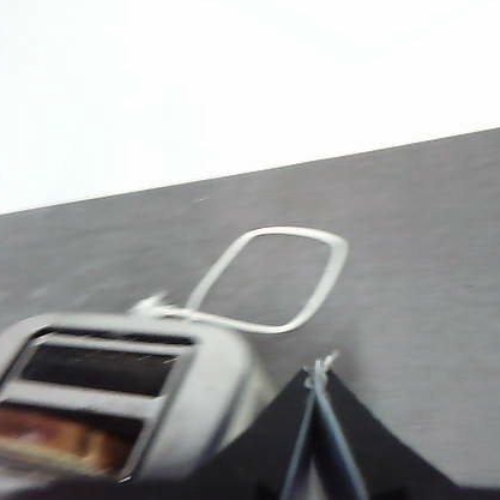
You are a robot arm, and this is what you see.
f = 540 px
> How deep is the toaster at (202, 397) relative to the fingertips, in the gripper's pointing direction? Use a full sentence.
The forward offset of the toaster at (202, 397) from the gripper's fingertips along the gripper's axis is 20.6 centimeters.
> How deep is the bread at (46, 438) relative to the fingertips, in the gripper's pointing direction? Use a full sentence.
The forward offset of the bread at (46, 438) from the gripper's fingertips along the gripper's axis is 19.4 centimeters.
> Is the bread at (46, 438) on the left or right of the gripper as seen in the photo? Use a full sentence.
Measured against the claw, the bread at (46, 438) lies left.
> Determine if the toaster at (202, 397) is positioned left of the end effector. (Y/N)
Y
